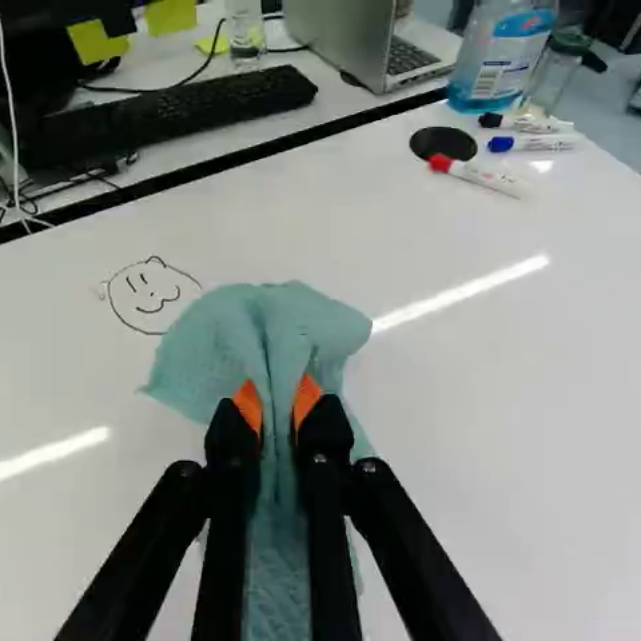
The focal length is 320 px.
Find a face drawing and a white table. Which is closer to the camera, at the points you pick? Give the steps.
Face drawing: at (152, 297), depth ~ 35.2 cm
White table: at (506, 399), depth ~ 27.3 cm
Depths: 27.3 < 35.2
Closer: white table
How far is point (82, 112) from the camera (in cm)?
48.5
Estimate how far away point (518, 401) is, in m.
0.272
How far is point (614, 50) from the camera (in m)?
2.125
